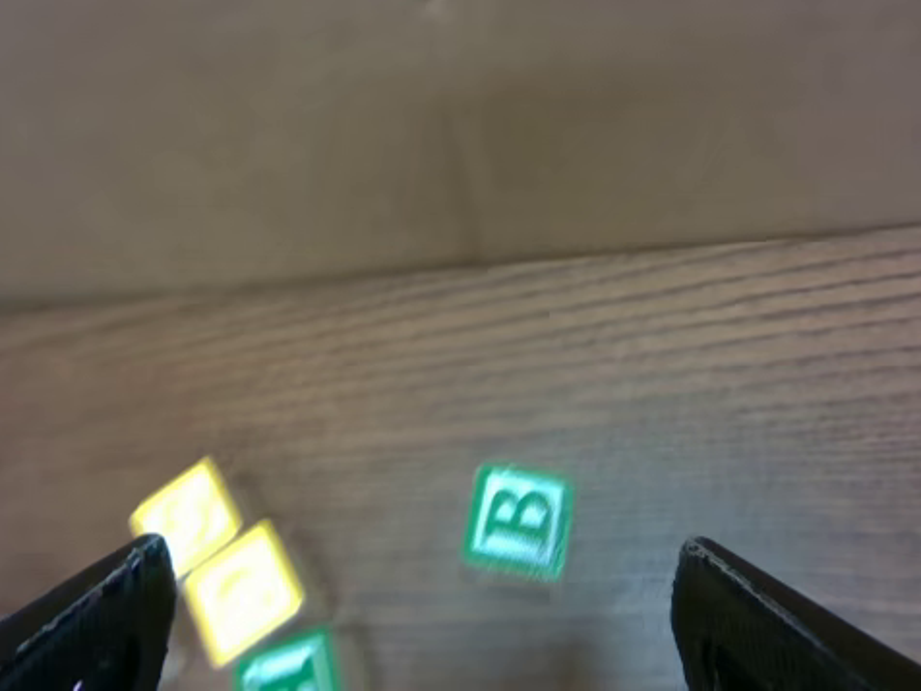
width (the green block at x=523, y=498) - 1.1 inches
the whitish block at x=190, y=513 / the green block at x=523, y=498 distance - 4.3 inches
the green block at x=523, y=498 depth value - 7.3 inches
